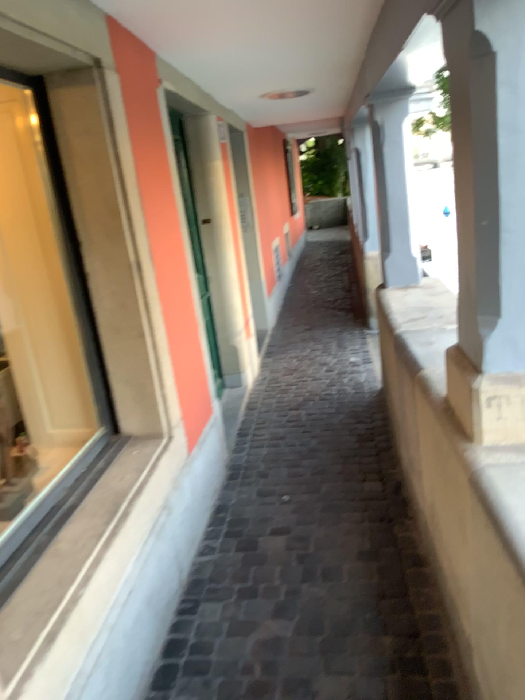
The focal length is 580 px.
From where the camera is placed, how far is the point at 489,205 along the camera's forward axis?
138 cm

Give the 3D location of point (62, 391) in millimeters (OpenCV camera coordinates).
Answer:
(-839, 180, 2418)

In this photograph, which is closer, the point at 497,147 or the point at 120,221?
the point at 497,147

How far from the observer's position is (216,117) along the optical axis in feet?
14.0

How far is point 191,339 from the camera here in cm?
280

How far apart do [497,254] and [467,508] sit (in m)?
0.62

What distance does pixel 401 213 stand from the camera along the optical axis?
3502 millimetres

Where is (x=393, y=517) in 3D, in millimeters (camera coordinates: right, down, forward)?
(567, 735, 2518)

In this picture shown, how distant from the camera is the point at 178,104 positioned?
3.50 m

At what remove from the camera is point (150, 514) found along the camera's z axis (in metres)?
2.01

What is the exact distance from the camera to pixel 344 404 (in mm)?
3852

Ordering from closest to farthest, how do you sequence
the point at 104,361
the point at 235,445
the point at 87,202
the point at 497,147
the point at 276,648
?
the point at 497,147 → the point at 276,648 → the point at 87,202 → the point at 104,361 → the point at 235,445

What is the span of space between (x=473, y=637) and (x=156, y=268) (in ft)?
5.50

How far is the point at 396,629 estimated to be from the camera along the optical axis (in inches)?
74.5

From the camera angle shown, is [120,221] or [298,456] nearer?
[120,221]

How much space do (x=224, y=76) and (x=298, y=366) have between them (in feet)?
7.39

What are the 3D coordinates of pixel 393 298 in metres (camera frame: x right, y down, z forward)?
(0.74, -0.28, 3.30)

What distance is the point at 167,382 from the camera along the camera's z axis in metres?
2.32

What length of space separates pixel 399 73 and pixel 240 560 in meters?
2.27

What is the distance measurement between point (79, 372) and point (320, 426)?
1.65m

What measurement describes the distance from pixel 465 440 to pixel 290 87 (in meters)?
3.06

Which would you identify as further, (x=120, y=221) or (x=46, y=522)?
(x=120, y=221)

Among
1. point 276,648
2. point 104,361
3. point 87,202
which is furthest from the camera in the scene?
point 104,361
